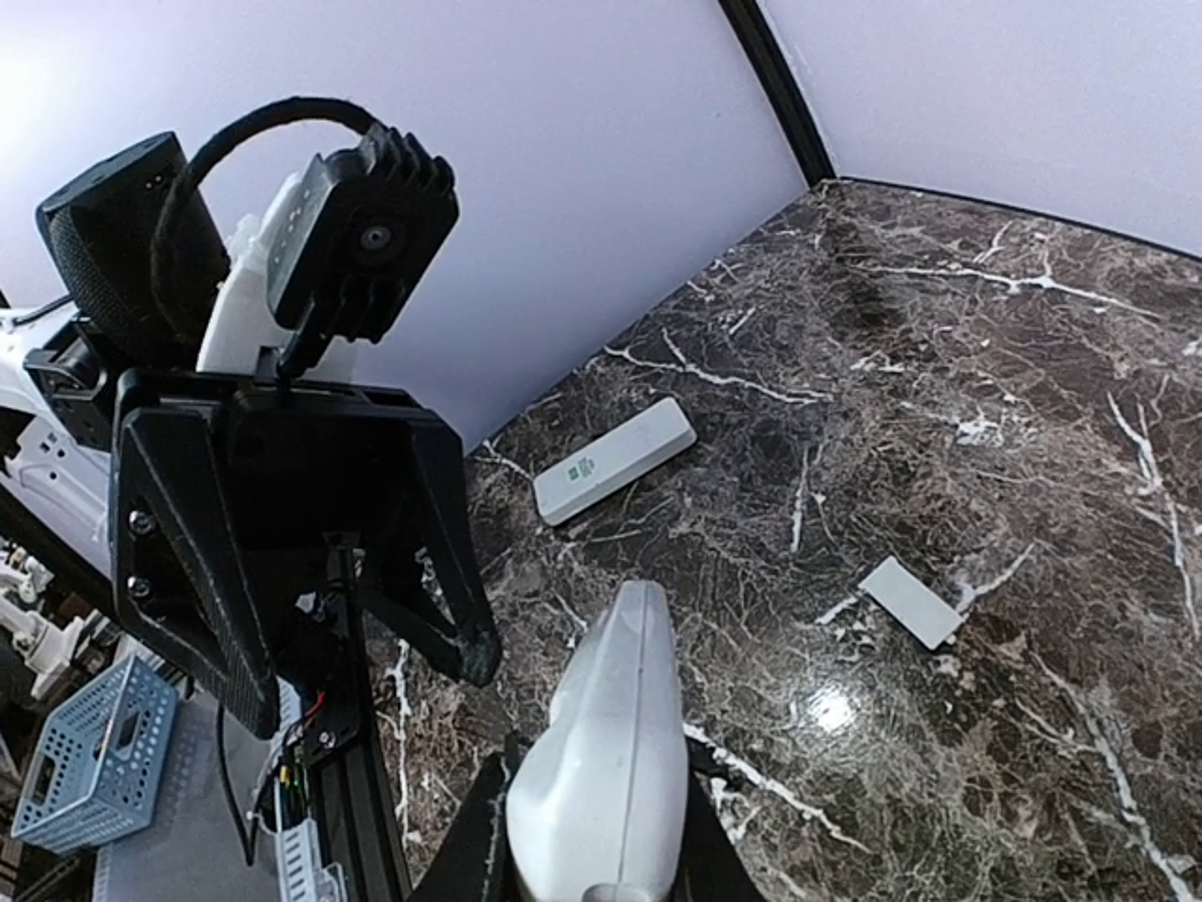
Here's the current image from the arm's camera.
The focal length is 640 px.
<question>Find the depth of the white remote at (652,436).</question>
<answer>~19.7 in</answer>
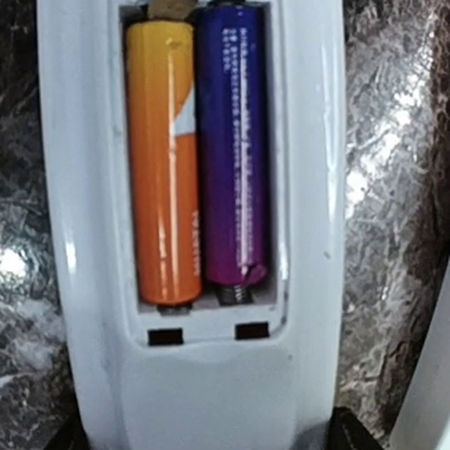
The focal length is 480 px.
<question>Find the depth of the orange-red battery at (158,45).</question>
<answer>~2.6 in</answer>
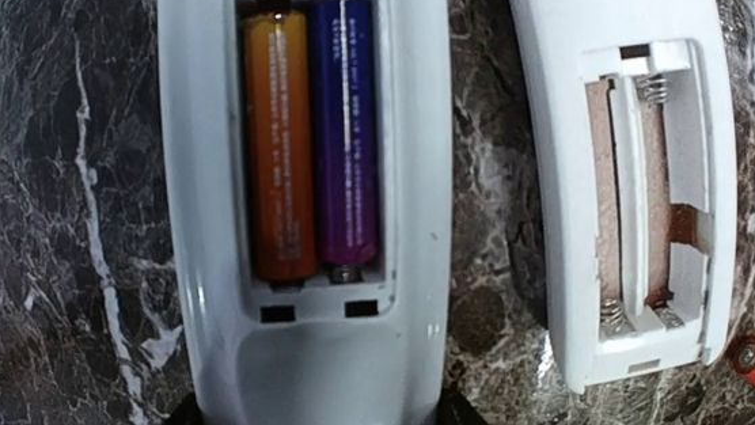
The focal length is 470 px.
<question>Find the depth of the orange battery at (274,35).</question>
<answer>~2.7 in</answer>
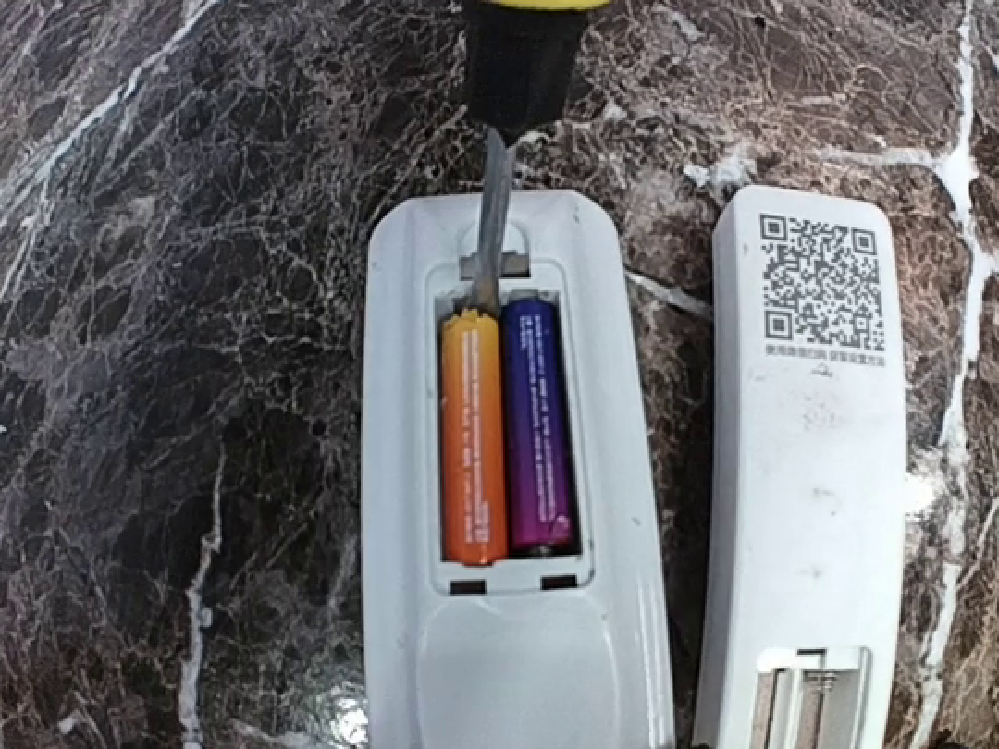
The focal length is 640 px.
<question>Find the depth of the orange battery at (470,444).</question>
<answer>~3.9 in</answer>
